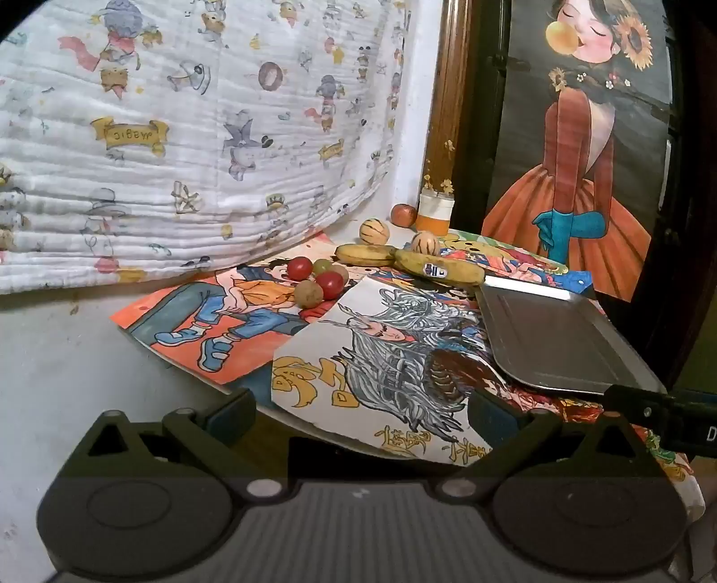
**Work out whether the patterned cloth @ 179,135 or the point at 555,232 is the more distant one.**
the point at 555,232

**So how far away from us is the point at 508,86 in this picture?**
78.8 cm

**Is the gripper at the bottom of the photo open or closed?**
The gripper is open, with its two fingers spread apart.

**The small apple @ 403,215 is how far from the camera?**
78.4 cm

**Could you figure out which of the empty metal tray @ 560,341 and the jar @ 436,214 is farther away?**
the jar

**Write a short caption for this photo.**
A robot gripper faces a surface covered in colorful cartoon artwork, with fruit and a tray on top.

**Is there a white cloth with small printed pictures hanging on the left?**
Yes, a white cloth with small printed pictures hangs on the left.

